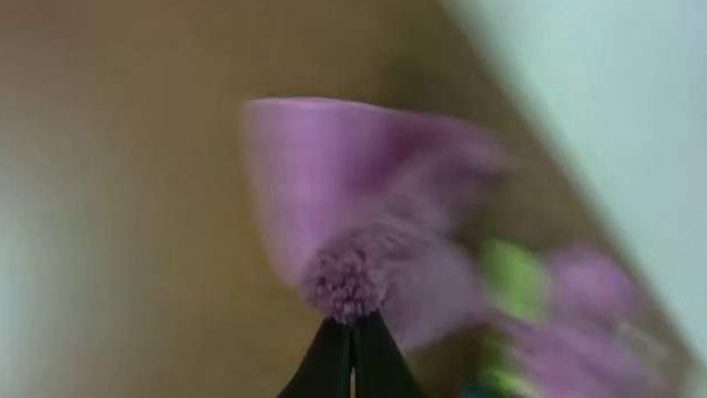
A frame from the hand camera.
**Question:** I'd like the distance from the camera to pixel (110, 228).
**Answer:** Approx. 24.1 cm

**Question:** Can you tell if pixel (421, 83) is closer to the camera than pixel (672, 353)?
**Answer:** Yep

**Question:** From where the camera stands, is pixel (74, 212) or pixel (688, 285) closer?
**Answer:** Pixel (74, 212)

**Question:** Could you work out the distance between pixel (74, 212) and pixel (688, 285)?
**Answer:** Approx. 70.1 cm

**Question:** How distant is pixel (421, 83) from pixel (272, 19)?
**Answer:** Approx. 14.9 cm

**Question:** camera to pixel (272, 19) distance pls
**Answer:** Approx. 28.4 cm

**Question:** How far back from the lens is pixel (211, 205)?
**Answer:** Approx. 27.0 cm

